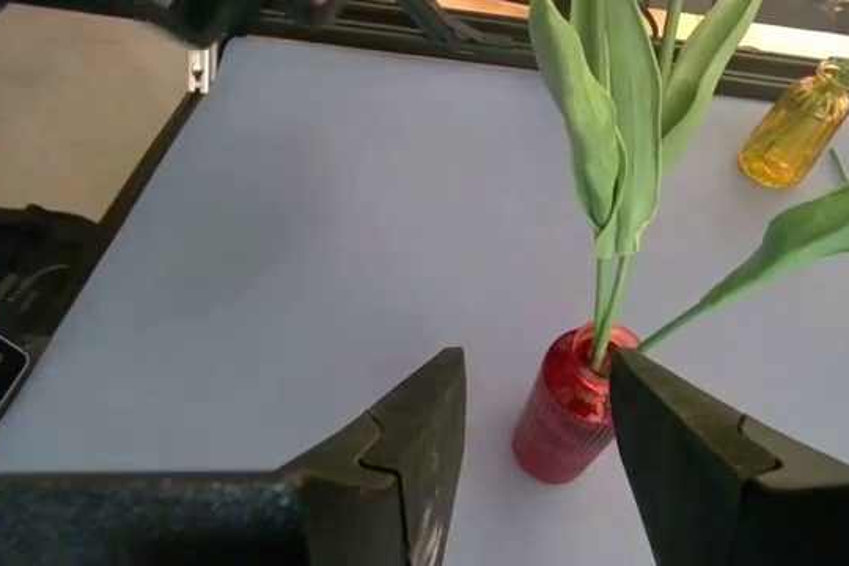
[request] Determine how far the end effector tips are from the red vase at [565, 433]. In millimeters, please.
[reply] 147 millimeters
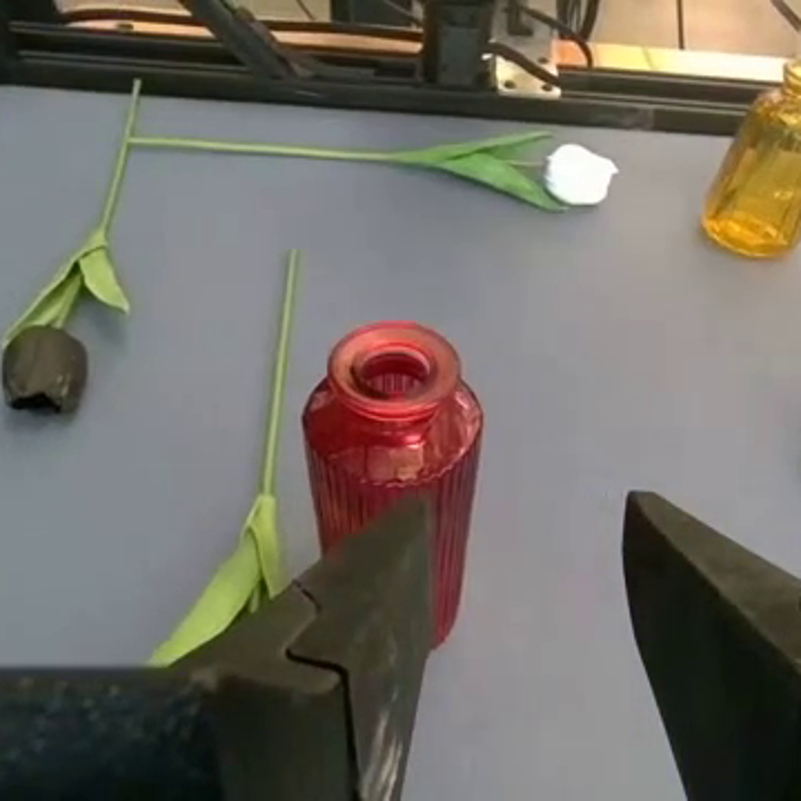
[request] Determine how far the end effector tips are from the green stem at [297, 256]. In millimeters, please.
[reply] 356 millimeters
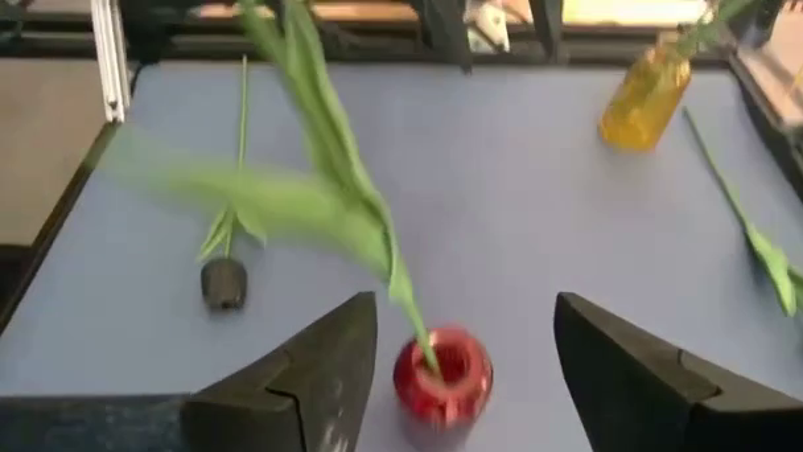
[request] Determine how far the end effector tips are from the red vase at [441, 403]. In millimeters, please.
[reply] 105 millimeters
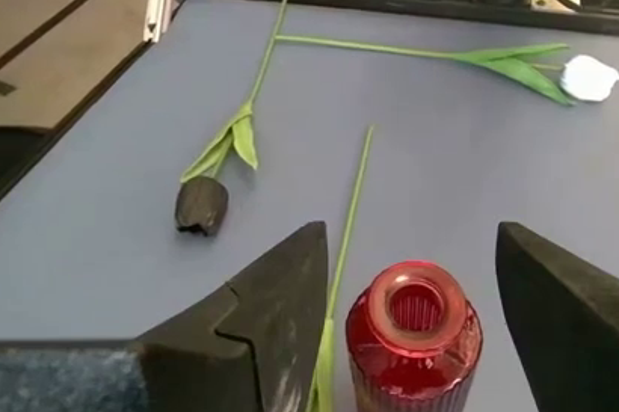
[request] Determine how far the end effector tips are from the red vase. In millimeters, please.
[reply] 75 millimeters
